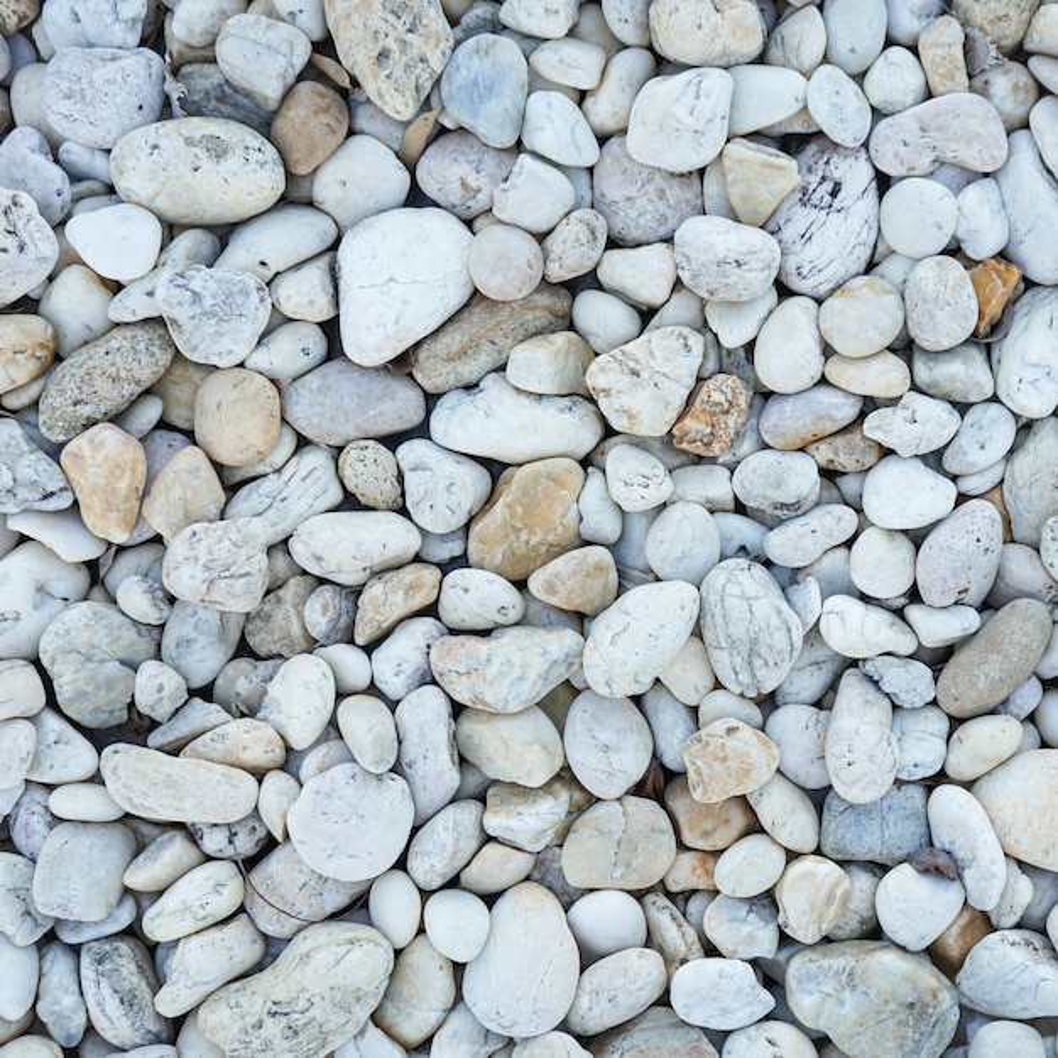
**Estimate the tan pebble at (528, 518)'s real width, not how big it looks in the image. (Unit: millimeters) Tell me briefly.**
28 millimetres, roughly.

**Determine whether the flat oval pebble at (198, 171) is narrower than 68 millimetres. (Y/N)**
Y.

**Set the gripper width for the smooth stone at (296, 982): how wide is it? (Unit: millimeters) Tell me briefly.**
roughly 31 millimetres

